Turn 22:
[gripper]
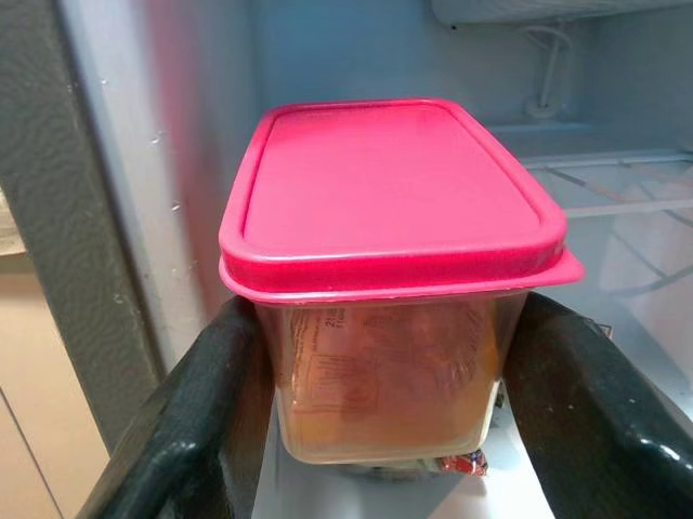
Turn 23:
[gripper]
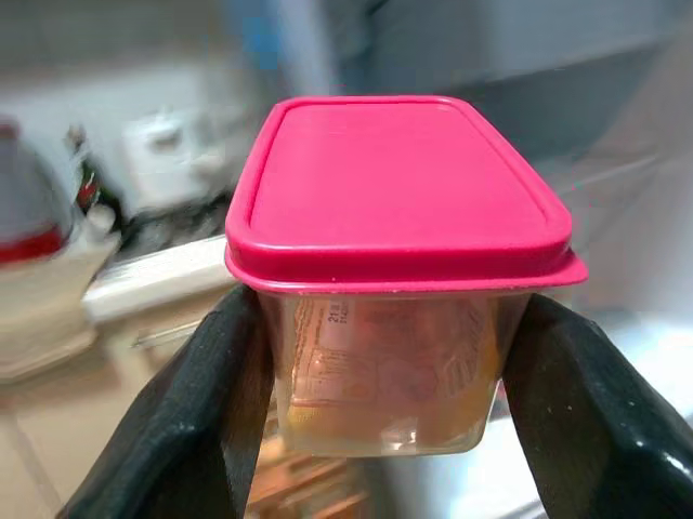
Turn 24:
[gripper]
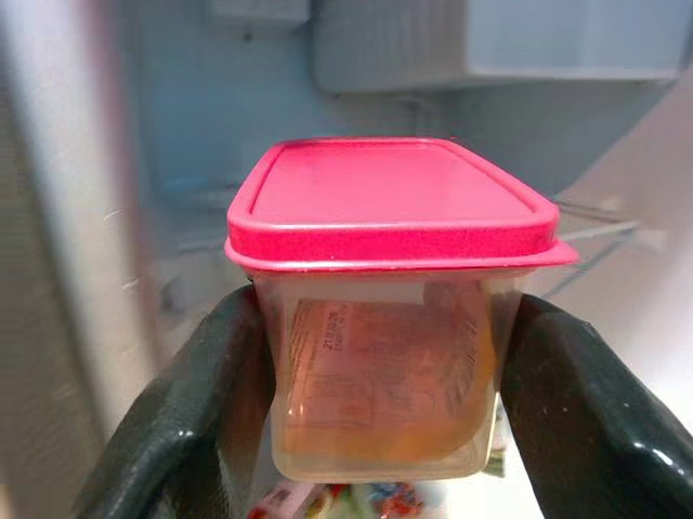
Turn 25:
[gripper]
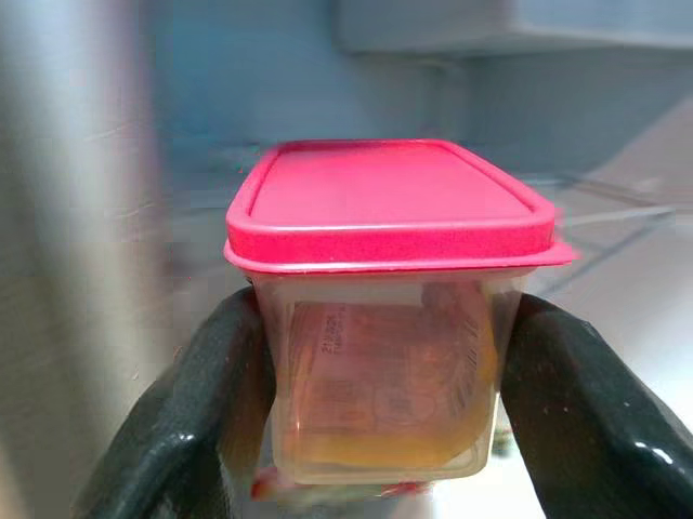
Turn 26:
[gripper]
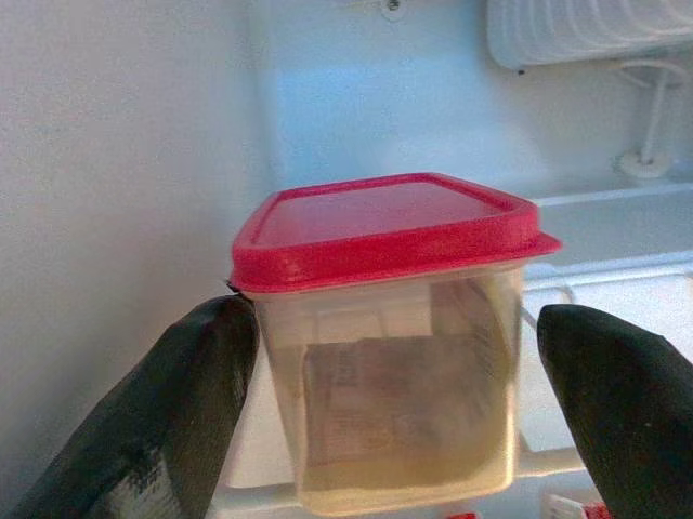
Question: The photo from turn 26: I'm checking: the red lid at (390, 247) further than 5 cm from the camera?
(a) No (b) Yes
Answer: b

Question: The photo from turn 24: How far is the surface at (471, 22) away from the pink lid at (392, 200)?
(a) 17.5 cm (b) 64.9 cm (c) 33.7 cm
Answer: a

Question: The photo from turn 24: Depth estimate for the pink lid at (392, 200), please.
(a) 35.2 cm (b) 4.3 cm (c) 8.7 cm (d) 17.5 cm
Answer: c

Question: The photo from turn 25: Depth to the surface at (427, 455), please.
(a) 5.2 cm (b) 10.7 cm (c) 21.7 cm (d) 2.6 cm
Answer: b

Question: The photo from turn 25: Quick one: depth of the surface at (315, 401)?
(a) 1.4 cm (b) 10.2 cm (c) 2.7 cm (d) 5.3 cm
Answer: b

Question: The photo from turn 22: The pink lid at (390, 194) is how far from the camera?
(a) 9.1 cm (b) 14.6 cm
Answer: a

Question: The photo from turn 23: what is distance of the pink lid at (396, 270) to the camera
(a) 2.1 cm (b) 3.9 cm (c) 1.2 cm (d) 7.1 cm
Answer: d

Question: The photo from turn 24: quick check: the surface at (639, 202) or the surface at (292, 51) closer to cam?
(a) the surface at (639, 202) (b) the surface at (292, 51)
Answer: a

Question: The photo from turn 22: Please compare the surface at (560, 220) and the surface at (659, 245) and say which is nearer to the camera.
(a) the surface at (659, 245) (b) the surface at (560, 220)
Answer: b

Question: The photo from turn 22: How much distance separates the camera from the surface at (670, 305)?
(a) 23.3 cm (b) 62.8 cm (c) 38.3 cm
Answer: c

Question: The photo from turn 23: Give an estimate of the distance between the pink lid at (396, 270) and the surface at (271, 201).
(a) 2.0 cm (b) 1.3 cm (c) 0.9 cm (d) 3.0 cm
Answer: d

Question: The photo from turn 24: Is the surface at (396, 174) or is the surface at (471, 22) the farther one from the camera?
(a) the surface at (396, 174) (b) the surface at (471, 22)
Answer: b

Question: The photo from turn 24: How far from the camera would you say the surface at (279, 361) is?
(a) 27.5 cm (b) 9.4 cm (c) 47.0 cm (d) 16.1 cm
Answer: b

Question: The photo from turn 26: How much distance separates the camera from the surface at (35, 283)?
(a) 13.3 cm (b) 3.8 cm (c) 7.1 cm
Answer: c

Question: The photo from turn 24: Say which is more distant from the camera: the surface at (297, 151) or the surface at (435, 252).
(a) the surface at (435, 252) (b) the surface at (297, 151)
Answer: b

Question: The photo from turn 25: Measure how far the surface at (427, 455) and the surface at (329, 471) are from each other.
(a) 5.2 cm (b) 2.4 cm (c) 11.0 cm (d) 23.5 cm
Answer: b

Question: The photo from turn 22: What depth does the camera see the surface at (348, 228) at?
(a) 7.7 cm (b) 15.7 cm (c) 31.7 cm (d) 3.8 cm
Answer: a

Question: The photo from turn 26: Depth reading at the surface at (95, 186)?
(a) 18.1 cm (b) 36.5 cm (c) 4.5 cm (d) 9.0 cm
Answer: d

